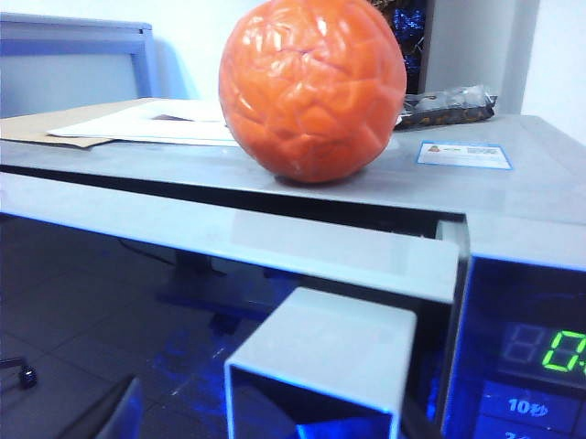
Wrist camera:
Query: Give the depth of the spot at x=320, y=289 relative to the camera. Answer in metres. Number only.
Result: 0.117
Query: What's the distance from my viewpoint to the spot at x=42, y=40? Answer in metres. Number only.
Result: 0.538
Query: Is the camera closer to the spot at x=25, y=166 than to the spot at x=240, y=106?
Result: No.
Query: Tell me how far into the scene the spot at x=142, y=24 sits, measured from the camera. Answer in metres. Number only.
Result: 0.708
